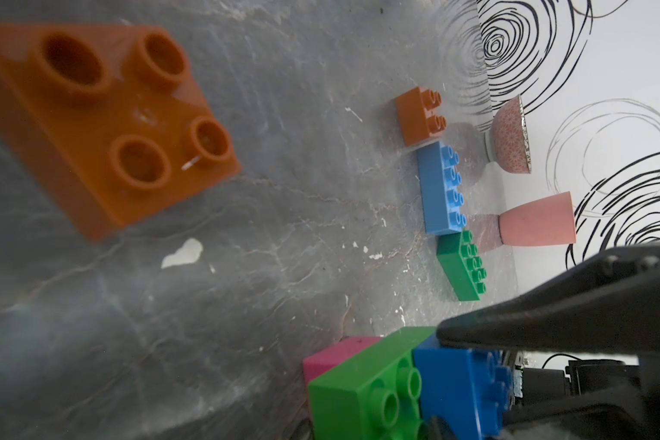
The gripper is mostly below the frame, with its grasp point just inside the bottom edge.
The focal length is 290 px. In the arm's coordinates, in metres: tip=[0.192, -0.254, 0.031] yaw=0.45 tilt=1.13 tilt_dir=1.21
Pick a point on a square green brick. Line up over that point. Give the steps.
Square green brick: at (362, 394)
Where the gripper would land: (369, 425)
Gap right in the picture ≈ -0.019 m
Gap up in the picture ≈ 0.014 m
Picture right, in the arm's axes = (cos(yaw), sin(yaw)) = (cos(0.45), sin(0.45)) = (0.900, 0.435)
Picture up, in the arm's axes = (-sin(yaw), cos(yaw)) = (-0.435, 0.900)
Move = gap right × picture right + gap up × picture up = -0.019 × (0.900, 0.435) + 0.014 × (-0.435, 0.900) = (-0.023, 0.004) m
Target = tip + move = (0.192, -0.254) + (-0.023, 0.004) = (0.169, -0.250) m
Length of the move = √((-0.023)² + 0.004²) = 0.023 m
Lined up before the move (within 0.02 m)? 0.023 ≥ 0.02, so no
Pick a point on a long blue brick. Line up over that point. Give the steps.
Long blue brick: at (442, 187)
Where the gripper would land: (369, 425)
Gap right in the picture ≈ 0.115 m
Gap up in the picture ≈ 0.125 m
Picture right, in the arm's axes = (cos(yaw), sin(yaw)) = (cos(0.45), sin(0.45)) = (0.900, 0.435)
Picture up, in the arm's axes = (-sin(yaw), cos(yaw)) = (-0.435, 0.900)
Move = gap right × picture right + gap up × picture up = 0.115 × (0.900, 0.435) + 0.125 × (-0.435, 0.900) = (0.049, 0.163) m
Target = tip + move = (0.192, -0.254) + (0.049, 0.163) = (0.241, -0.091) m
Length of the move = √(0.049² + 0.163²) = 0.170 m
Lined up before the move (within 0.02 m)? 0.170 ≥ 0.02, so no
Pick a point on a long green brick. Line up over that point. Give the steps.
Long green brick: at (461, 264)
Where the gripper would land: (369, 425)
Gap right in the picture ≈ 0.153 m
Gap up in the picture ≈ 0.076 m
Picture right, in the arm's axes = (cos(yaw), sin(yaw)) = (cos(0.45), sin(0.45)) = (0.900, 0.435)
Picture up, in the arm's axes = (-sin(yaw), cos(yaw)) = (-0.435, 0.900)
Move = gap right × picture right + gap up × picture up = 0.153 × (0.900, 0.435) + 0.076 × (-0.435, 0.900) = (0.105, 0.135) m
Target = tip + move = (0.192, -0.254) + (0.105, 0.135) = (0.297, -0.119) m
Length of the move = √(0.105² + 0.135²) = 0.171 m
Lined up before the move (within 0.02 m)? 0.171 ≥ 0.02, so no
